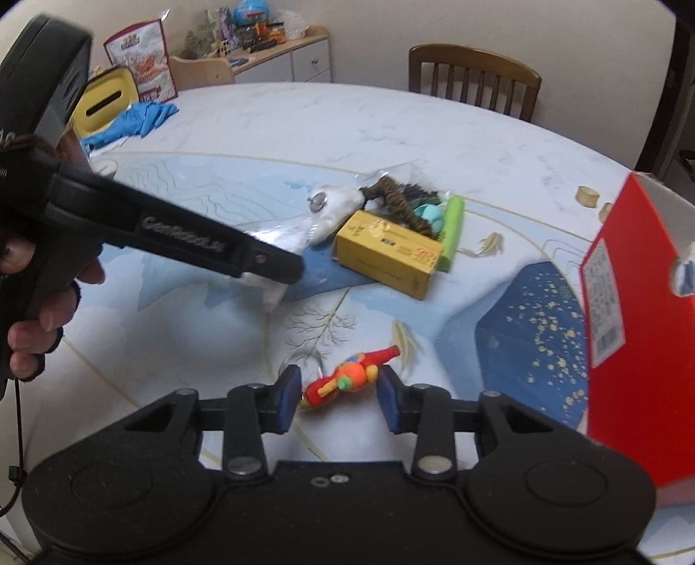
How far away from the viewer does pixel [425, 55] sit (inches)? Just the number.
32.1

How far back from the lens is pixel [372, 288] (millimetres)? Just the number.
233

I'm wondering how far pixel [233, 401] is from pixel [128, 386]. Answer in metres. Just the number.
0.163

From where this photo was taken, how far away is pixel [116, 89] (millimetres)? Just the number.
473

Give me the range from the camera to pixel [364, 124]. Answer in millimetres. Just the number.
404

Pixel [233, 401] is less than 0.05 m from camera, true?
No.

